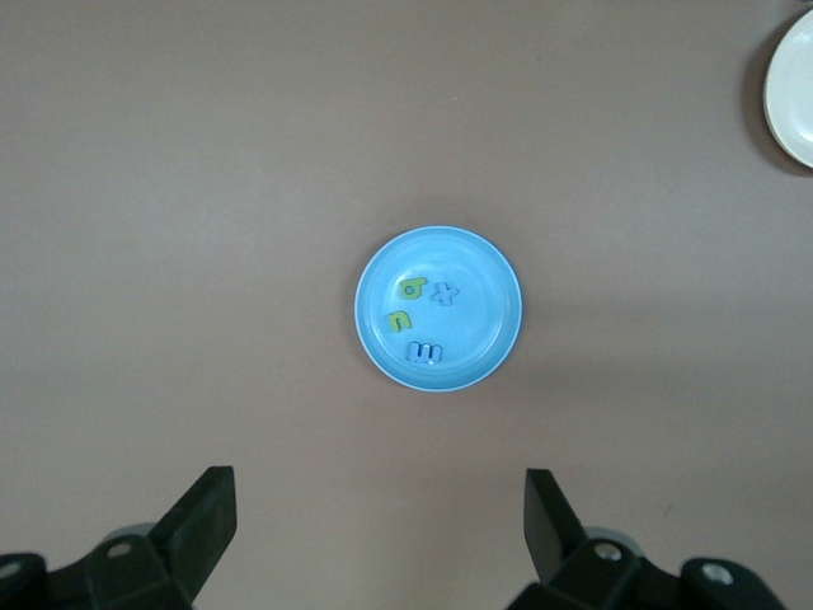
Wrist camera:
Q: Tell me how wide the blue plate at pixel (438, 299) is. I need it in cm. Leave out the unit.
A: 19.9
